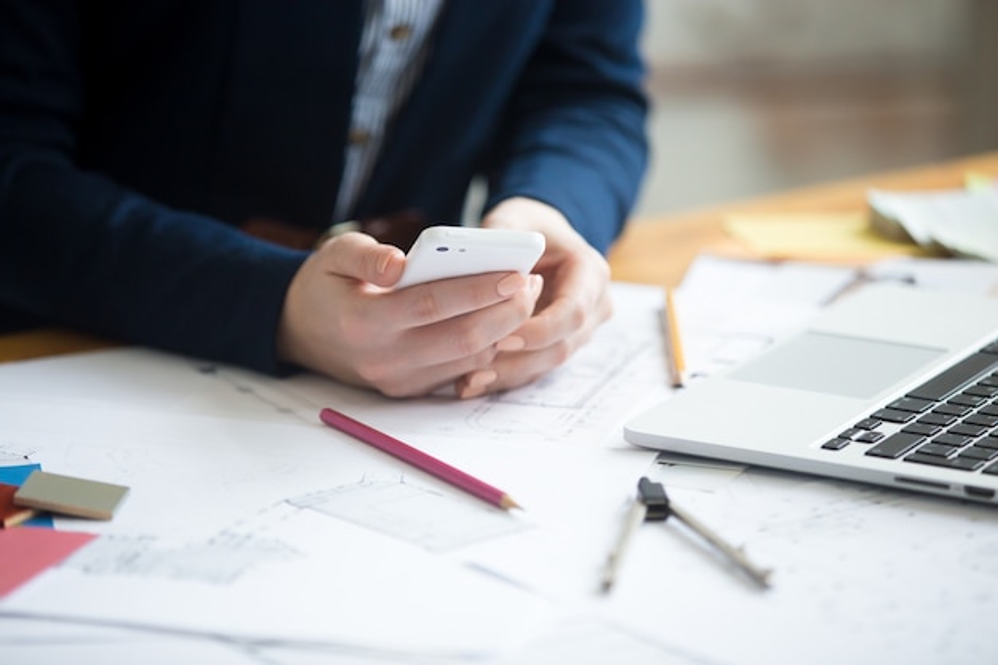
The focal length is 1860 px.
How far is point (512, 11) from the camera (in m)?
1.151
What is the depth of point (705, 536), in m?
0.726
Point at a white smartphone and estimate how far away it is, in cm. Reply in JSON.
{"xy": [469, 252], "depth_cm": 80.3}
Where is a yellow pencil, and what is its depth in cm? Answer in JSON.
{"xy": [673, 342], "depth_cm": 94.0}
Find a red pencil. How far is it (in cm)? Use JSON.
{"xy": [416, 458], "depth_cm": 79.2}
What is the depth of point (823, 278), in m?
1.099
